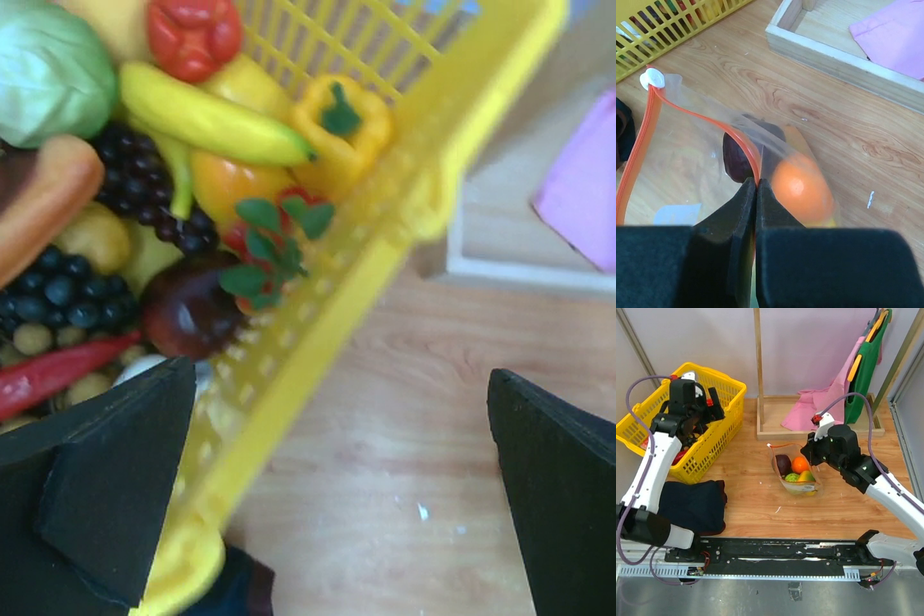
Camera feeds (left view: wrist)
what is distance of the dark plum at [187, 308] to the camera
Approx. 35.1 centimeters
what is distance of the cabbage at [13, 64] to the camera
Approx. 29.0 centimeters
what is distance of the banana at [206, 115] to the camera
Approx. 32.0 centimeters
